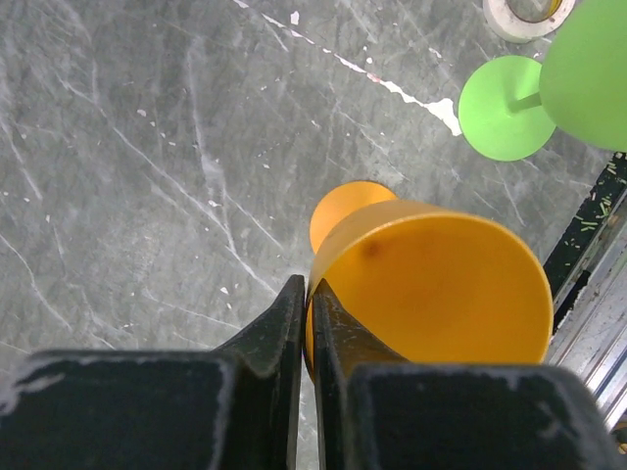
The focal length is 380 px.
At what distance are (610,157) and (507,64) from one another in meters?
0.106

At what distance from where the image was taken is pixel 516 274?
0.444 feet

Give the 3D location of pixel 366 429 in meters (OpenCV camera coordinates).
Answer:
(0.005, 0.018, 0.035)

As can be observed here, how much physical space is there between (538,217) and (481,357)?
187 mm

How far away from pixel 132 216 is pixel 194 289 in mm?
72

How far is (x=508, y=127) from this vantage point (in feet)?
0.908

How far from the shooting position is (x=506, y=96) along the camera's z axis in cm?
27.3

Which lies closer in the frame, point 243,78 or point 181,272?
point 243,78

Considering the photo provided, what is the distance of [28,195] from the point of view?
28.5cm

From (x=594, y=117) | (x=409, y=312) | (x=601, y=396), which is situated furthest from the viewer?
(x=601, y=396)

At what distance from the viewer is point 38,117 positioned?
0.277 metres

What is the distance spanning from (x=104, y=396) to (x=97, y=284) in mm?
298

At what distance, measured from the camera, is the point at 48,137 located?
27.9cm

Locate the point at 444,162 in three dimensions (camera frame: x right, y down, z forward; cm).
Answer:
(9.8, -5.6, 28.4)

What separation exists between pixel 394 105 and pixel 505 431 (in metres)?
0.272

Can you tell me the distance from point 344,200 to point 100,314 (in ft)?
0.689

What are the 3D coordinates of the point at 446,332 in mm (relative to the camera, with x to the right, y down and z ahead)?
(60, 43, 172)

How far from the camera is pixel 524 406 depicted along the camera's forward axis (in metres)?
0.035

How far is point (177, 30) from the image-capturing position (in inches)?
10.59

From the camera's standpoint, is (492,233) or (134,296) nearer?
(492,233)

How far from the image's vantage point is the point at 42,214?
28.7cm

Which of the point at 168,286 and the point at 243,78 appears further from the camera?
the point at 168,286

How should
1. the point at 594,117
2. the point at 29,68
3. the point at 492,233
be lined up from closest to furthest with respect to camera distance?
the point at 492,233
the point at 594,117
the point at 29,68
